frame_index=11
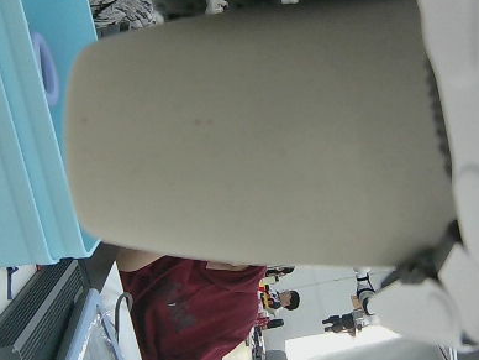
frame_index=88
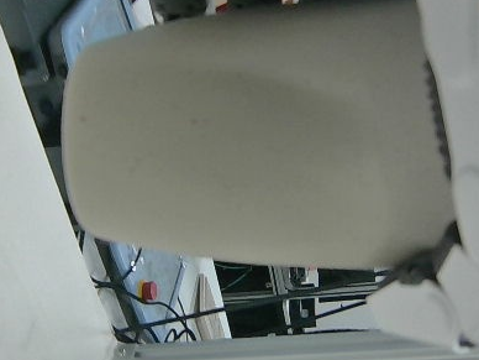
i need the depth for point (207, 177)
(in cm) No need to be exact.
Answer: 12
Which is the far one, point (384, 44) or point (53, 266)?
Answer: point (53, 266)
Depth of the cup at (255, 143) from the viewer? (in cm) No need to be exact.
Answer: 11
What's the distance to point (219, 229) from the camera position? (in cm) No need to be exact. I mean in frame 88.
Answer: 12
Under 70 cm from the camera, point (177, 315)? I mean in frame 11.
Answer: No
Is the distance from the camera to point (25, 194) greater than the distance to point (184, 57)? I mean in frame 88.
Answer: Yes
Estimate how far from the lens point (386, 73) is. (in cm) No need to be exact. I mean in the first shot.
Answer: 11
